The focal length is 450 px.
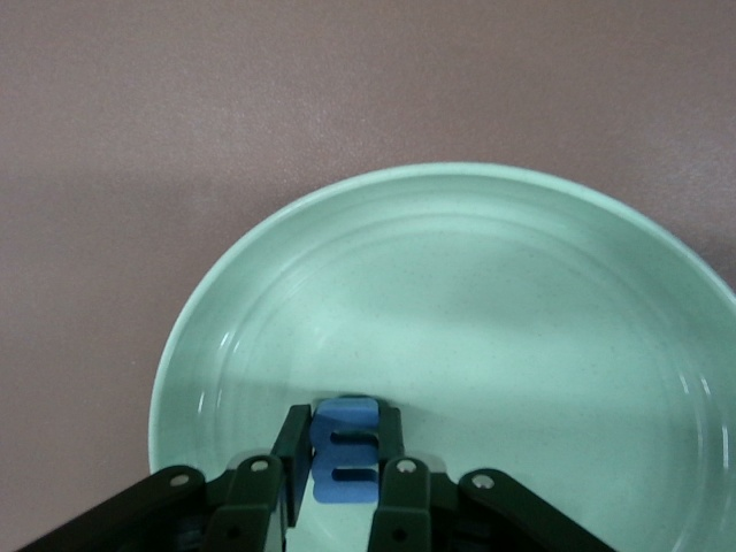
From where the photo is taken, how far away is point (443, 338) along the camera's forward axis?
156 mm

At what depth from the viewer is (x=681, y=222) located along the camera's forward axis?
0.14 meters

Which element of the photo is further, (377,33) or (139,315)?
(139,315)

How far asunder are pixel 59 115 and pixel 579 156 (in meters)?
0.19

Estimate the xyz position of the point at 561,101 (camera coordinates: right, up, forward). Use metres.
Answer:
(0.061, 0.058, 0.143)

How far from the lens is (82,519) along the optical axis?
0.314ft

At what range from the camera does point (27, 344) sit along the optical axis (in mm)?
185

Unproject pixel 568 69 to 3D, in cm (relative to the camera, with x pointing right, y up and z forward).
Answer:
(6.3, 6.8, 14.1)

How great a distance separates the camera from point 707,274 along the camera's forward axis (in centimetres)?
11.7

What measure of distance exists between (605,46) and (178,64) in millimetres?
144

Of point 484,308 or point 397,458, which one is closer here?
point 397,458

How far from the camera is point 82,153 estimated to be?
0.17 metres

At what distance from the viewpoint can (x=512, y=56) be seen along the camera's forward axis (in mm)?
143

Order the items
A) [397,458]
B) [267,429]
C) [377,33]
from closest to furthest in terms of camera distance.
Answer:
[397,458]
[377,33]
[267,429]

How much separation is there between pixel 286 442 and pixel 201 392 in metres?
0.05

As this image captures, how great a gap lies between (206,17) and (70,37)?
53 mm

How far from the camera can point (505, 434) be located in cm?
15.8

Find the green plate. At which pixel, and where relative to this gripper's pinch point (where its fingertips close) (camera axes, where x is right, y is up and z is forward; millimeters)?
(552, 230), offset (66, 78, -27)
